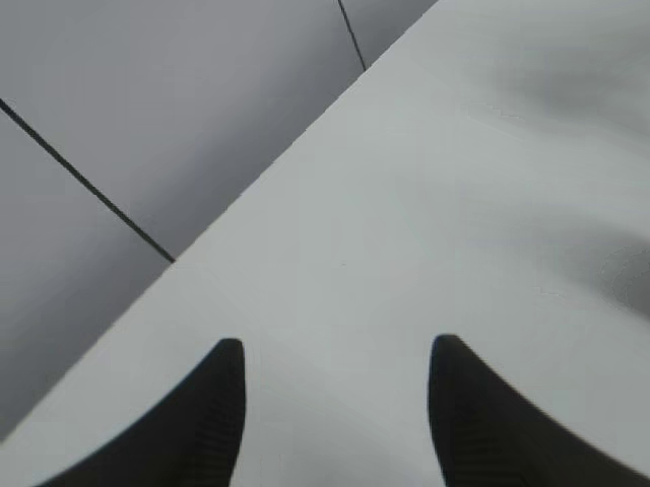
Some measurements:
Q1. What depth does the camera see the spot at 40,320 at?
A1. 54.1 centimetres

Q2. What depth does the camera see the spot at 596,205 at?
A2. 38.0 centimetres

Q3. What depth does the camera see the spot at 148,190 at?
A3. 56.7 centimetres

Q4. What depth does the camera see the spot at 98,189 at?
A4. 53.1 centimetres

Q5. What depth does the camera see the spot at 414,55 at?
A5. 59.5 centimetres

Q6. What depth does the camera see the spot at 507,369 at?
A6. 33.4 centimetres

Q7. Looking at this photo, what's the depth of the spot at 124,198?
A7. 55.2 centimetres

